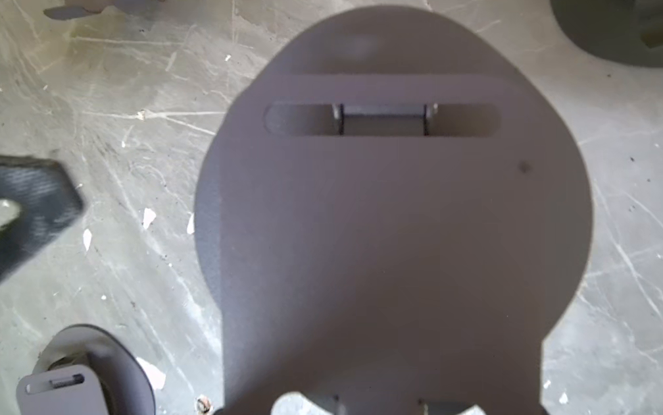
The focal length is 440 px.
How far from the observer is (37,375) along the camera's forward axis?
273mm

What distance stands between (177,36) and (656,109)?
0.784 feet

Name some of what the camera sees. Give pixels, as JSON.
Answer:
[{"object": "hinge", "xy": [384, 120]}, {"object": "phone stand", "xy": [394, 246]}]

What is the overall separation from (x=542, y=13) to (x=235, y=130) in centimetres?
17.5

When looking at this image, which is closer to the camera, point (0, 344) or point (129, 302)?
point (129, 302)

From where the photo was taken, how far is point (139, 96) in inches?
10.00

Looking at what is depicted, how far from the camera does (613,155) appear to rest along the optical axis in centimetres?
19.1

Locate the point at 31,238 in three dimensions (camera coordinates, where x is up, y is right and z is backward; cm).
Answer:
(-0.7, -8.2, -13.0)

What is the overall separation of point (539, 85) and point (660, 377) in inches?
5.40

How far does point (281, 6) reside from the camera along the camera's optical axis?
0.737 feet

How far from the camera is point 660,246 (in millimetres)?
190

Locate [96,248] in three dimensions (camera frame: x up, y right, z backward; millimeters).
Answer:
(-21, -135, -274)

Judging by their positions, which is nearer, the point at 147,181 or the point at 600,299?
the point at 600,299

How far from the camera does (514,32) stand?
0.642 ft

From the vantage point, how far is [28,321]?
293mm

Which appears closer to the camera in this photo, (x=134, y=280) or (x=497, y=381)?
(x=497, y=381)

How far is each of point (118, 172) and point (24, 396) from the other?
0.131 meters

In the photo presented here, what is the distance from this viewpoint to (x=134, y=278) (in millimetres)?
269
